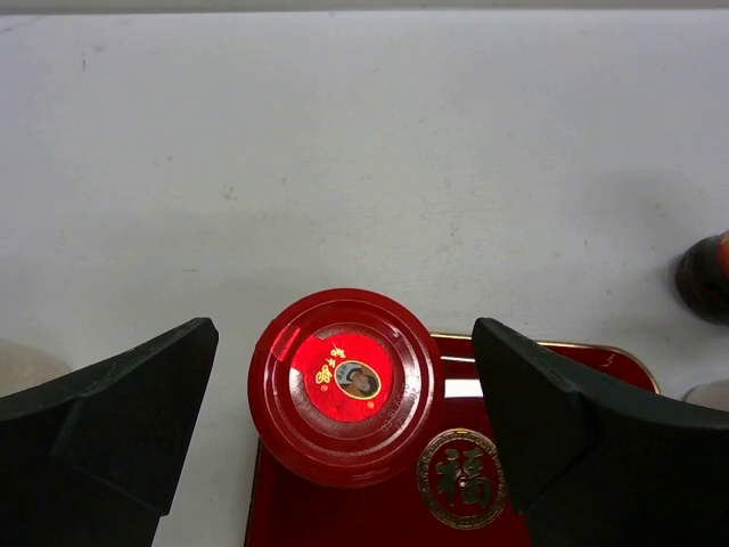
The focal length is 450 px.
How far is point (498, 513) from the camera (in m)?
0.26
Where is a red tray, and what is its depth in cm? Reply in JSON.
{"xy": [449, 498], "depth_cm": 25.6}
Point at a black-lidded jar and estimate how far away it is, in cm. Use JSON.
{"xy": [702, 270], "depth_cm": 29.9}
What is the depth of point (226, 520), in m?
0.25
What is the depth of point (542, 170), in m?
0.36
